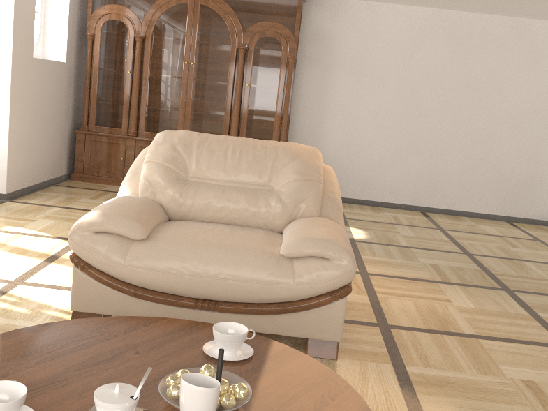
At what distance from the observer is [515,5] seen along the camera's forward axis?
6.18 meters

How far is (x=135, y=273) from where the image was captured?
275 centimetres

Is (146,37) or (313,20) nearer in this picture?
(146,37)

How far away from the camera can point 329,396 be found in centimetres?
163

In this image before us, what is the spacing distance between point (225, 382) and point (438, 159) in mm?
6075

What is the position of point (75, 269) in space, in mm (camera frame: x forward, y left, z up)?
(2815, 898, -290)

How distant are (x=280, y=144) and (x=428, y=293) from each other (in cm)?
145

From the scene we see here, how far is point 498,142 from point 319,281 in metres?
5.08

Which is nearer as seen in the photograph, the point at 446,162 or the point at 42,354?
the point at 42,354

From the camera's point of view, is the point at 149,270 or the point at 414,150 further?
the point at 414,150

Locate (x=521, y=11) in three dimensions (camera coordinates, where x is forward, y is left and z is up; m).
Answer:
(6.45, -2.60, 2.04)

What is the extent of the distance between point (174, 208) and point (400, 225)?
11.4 feet

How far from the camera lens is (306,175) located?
10.8 feet

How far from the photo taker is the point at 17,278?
11.3 ft

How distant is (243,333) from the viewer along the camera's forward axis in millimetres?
1849

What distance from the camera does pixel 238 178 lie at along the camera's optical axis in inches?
130

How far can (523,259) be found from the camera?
5.32 metres

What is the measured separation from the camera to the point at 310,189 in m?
3.26

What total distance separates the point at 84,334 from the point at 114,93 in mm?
5133

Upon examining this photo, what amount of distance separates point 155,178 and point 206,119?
344 centimetres

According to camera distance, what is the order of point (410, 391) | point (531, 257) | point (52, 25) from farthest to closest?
point (52, 25) > point (531, 257) > point (410, 391)

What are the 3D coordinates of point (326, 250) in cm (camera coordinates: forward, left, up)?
(273, -23, -20)

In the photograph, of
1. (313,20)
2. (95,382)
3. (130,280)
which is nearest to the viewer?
(95,382)
